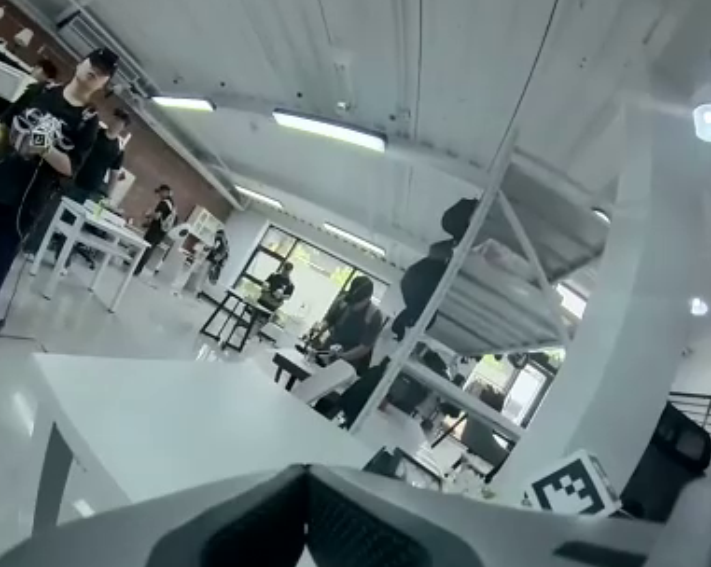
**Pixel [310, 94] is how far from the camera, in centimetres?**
265.6 centimetres

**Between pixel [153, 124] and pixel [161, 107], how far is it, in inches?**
14.9 inches

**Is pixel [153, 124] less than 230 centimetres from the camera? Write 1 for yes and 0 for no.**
0

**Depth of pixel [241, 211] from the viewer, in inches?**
187.5 inches

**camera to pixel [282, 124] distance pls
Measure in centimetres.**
268.7 centimetres

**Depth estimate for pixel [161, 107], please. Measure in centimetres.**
366.5 centimetres

